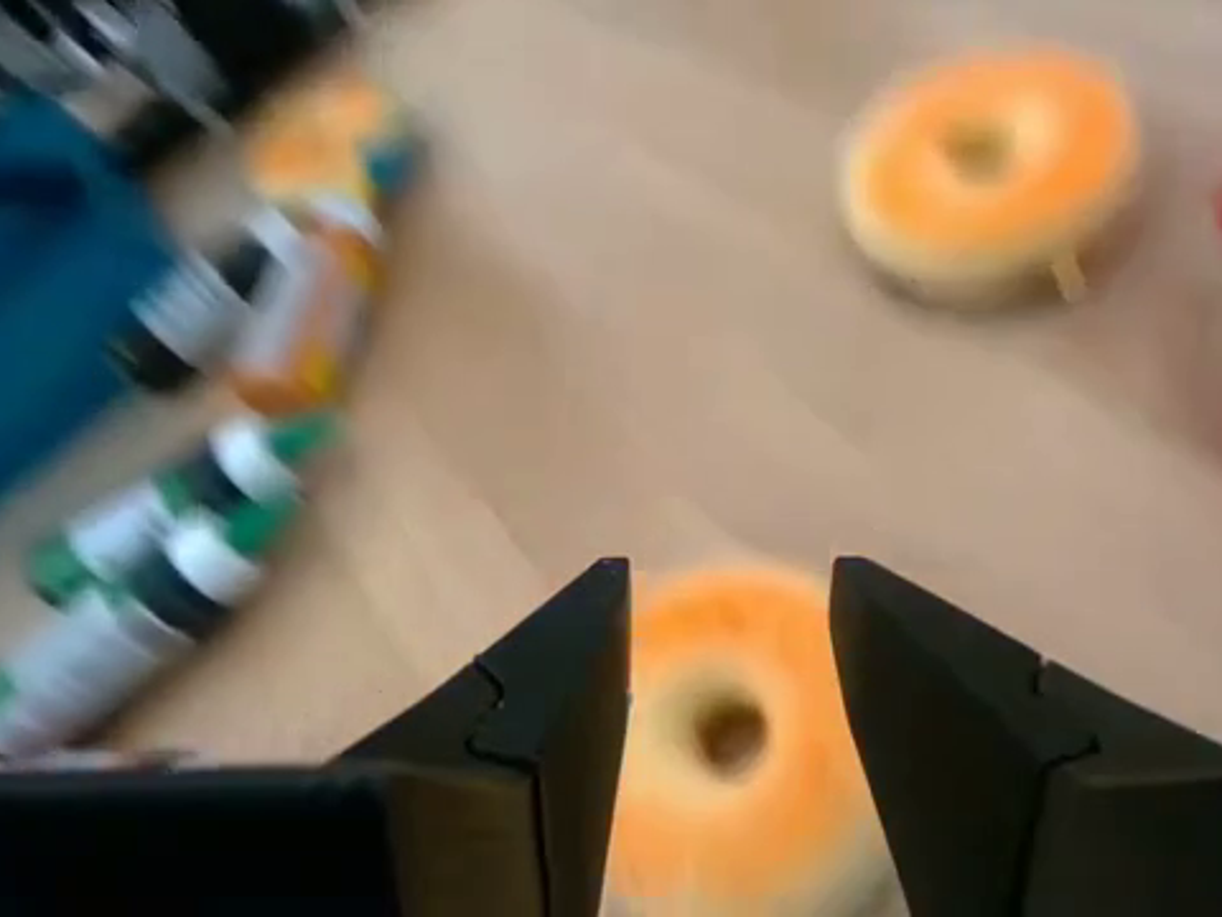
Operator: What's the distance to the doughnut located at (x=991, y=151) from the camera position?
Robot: roughly 23.5 cm
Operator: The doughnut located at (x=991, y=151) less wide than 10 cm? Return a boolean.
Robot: true
